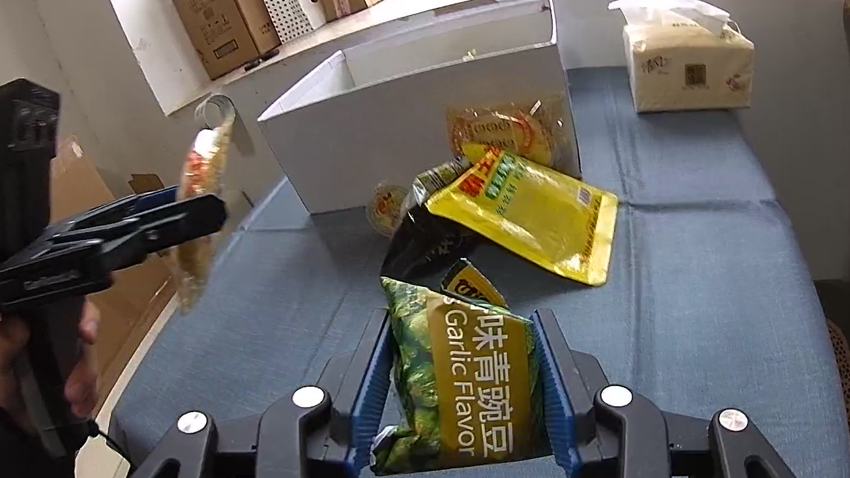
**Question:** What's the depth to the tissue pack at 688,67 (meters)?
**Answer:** 0.331 m.

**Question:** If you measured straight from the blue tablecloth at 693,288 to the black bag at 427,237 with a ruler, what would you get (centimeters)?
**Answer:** My estimate is 17.6 cm.

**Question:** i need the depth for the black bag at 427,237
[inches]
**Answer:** I'd say 10.4 in.

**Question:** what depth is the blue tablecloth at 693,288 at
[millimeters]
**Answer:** 214 mm from the camera.

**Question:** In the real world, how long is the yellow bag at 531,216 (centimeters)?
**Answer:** It's 11.9 cm long.

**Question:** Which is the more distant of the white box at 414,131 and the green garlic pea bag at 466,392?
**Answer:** The white box.

